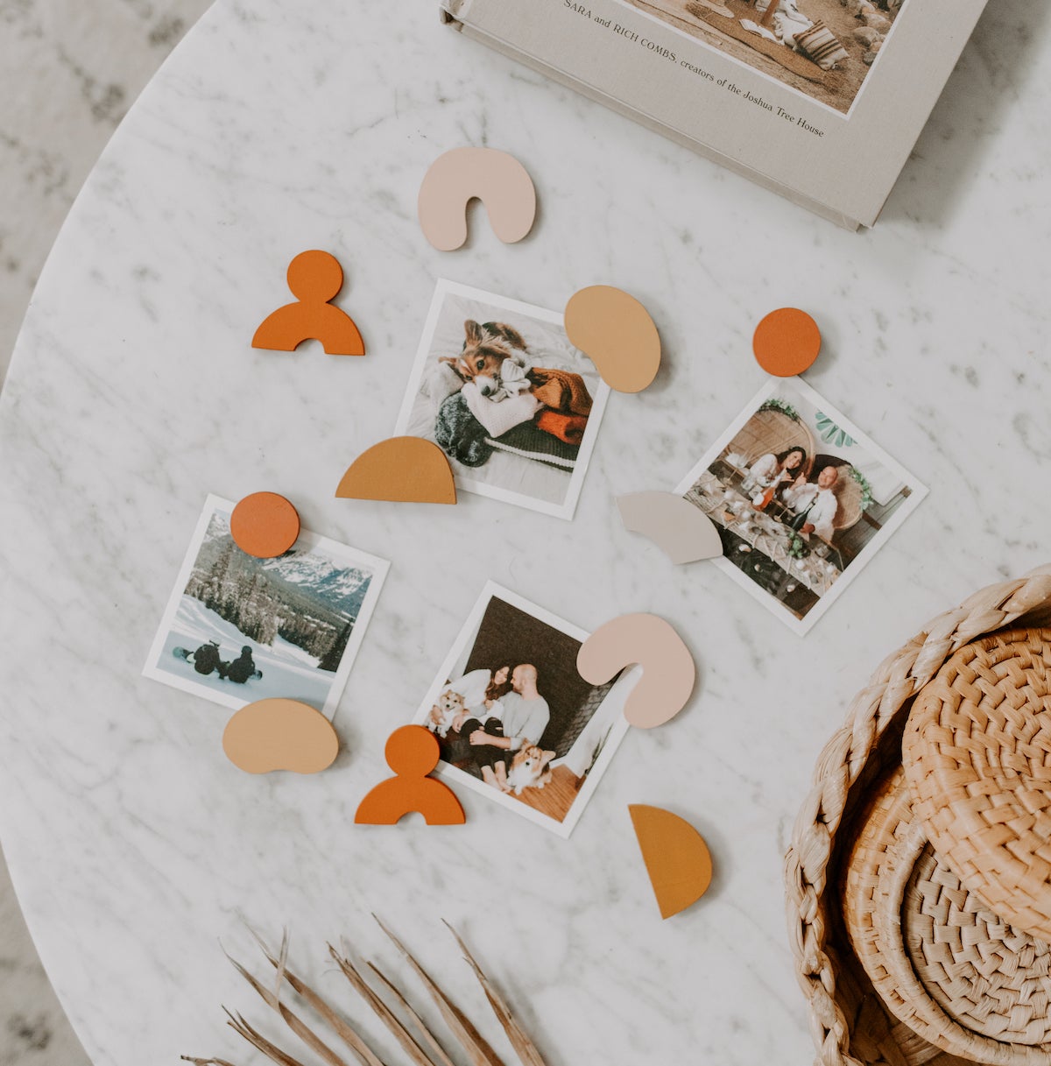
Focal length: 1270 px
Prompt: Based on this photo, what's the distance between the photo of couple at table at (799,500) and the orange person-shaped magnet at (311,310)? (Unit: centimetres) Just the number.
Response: 24.5

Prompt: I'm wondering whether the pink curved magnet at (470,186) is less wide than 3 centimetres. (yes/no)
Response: no

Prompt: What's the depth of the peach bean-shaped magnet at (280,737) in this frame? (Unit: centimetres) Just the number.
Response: 60.5

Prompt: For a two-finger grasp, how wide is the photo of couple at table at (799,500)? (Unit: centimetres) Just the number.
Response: 9.7

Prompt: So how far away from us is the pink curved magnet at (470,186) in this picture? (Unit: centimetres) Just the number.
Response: 59.5

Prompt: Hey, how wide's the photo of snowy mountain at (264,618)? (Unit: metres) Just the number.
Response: 0.093

